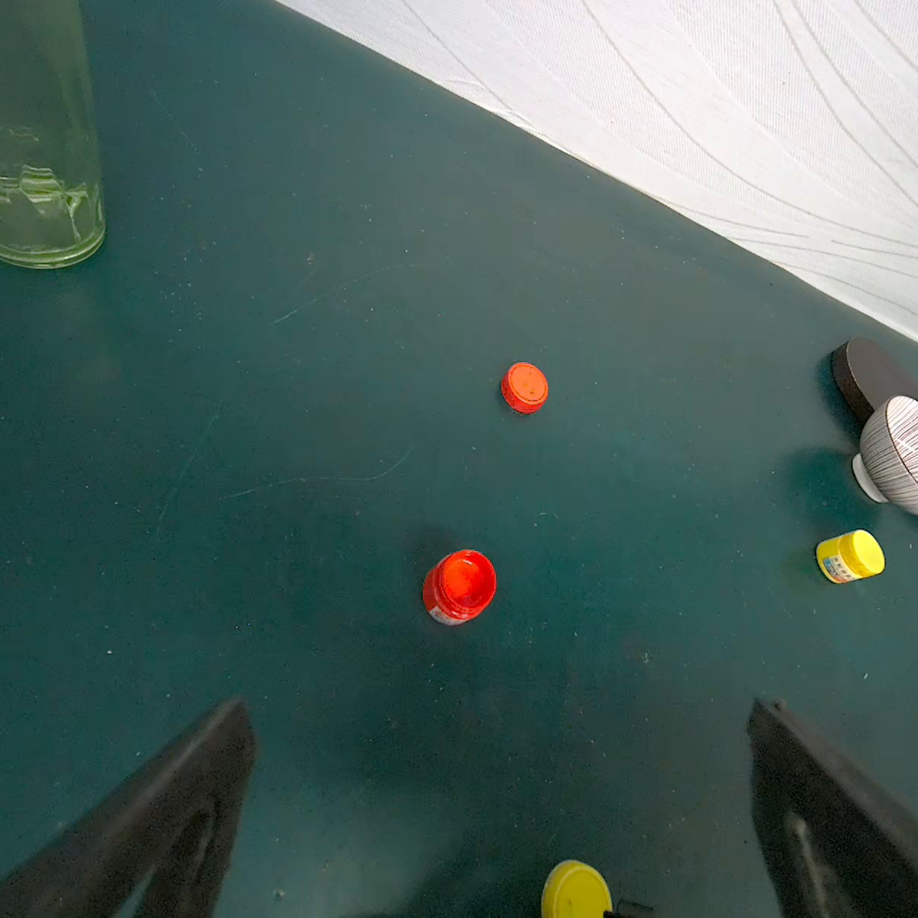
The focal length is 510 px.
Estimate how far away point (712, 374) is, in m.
0.48
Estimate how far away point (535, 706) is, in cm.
28.3
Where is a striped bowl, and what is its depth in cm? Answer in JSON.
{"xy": [917, 437], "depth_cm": 50.4}
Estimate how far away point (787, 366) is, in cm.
53.8
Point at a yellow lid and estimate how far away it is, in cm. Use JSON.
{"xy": [570, 884], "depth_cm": 23.9}
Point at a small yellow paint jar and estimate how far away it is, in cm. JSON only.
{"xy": [851, 556], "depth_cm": 40.2}
